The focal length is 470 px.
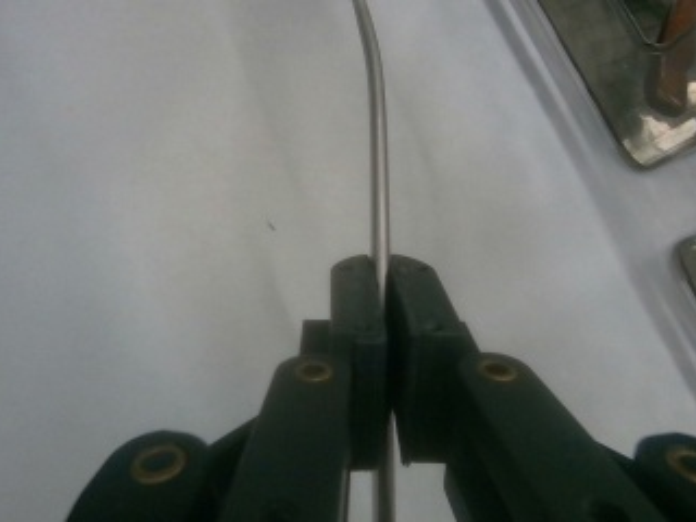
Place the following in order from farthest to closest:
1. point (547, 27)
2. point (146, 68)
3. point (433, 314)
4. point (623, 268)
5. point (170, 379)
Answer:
point (547, 27) → point (623, 268) → point (146, 68) → point (170, 379) → point (433, 314)

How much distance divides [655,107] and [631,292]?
0.229ft

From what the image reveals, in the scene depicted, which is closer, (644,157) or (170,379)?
(170,379)

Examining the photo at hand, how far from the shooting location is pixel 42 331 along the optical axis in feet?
0.453

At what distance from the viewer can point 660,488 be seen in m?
0.053

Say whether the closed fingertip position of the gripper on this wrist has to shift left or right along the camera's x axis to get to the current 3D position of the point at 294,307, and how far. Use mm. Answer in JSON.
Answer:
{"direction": "left", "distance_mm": 24}

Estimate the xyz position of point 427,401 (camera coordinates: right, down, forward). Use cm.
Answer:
(1.3, 2.3, 7.7)

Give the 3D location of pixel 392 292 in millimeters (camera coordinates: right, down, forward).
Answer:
(8, 6, 91)

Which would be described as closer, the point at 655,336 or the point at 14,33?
the point at 14,33

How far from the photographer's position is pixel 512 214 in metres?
0.182

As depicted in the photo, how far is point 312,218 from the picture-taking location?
0.165 meters

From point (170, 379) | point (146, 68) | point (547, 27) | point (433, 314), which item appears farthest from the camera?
point (547, 27)

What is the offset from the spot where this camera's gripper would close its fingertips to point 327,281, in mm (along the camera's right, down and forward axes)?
(-13, 0, 48)

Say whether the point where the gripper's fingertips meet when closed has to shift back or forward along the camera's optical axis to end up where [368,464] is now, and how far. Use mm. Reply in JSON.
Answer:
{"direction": "back", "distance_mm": 35}

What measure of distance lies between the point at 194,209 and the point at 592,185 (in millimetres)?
155

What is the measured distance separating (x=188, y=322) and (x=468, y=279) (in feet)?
0.319

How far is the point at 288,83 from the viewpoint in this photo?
0.176m

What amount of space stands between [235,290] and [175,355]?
0.090 ft

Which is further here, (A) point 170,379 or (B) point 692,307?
(B) point 692,307

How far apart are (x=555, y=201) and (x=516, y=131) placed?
0.032 m

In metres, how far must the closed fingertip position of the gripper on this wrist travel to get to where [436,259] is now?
0.064

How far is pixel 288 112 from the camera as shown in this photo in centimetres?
17.3

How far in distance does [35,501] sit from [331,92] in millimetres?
161

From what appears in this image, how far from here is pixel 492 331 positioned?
0.551ft

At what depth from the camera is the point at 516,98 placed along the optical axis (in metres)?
0.196

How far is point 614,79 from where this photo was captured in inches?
7.40

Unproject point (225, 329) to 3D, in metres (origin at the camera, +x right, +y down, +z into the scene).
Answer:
(-0.039, 0.022, 0.149)
